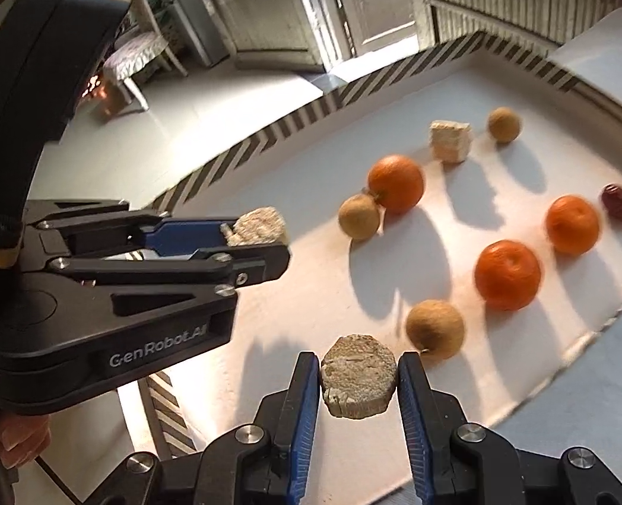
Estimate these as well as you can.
- the point at (613, 108) vs the point at (174, 346) closest: The point at (174, 346).
- Distance (the point at (613, 108), the point at (620, 460)): 215 mm.
- Euclidean distance the point at (174, 346) to the point at (479, 409): 129 mm.
- estimated depth of the point at (620, 460): 100 mm.
- distance camera to the point at (168, 297): 100 mm.
- the point at (148, 20)–the point at (168, 297) distance: 2870 mm.
- the point at (479, 409) depth: 140 mm.
- the point at (510, 177) or the point at (148, 20) in front: The point at (510, 177).
